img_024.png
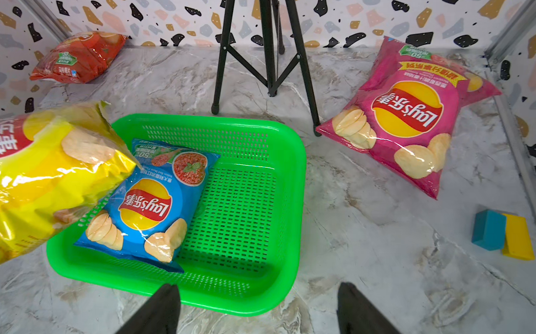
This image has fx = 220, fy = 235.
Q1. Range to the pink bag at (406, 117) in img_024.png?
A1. About 0.370 metres.

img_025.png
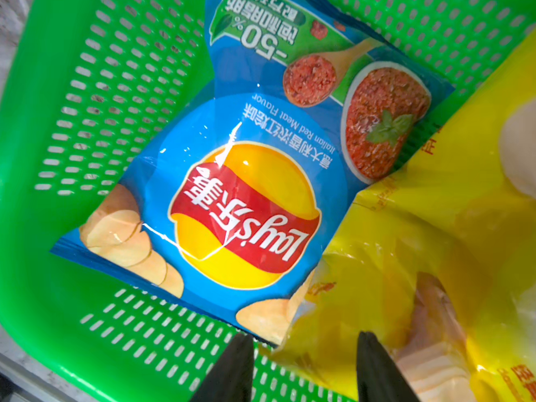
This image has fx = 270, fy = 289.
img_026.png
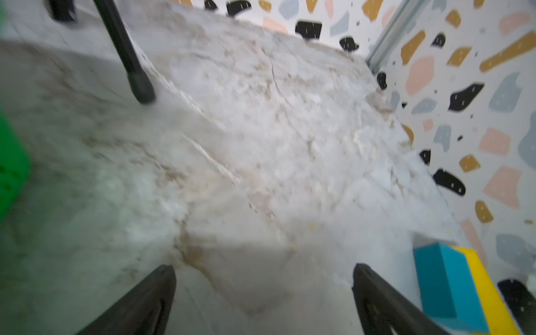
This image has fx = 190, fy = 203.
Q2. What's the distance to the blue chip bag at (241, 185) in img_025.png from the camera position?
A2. About 0.140 metres.

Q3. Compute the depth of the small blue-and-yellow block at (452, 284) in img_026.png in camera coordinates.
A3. About 0.136 metres.

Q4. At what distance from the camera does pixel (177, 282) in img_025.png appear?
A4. About 0.168 metres.

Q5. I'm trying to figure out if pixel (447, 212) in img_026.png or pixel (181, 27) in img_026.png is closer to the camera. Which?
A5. Pixel (447, 212) in img_026.png.

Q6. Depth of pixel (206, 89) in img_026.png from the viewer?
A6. About 0.219 metres.

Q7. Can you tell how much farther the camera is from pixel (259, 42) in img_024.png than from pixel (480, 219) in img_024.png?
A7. About 0.267 metres.

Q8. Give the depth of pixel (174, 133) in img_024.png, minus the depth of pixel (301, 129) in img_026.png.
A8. 0.195 metres.

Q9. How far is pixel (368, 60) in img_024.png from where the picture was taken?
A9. About 0.553 metres.

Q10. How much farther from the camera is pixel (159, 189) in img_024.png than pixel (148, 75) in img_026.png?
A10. 0.151 metres.

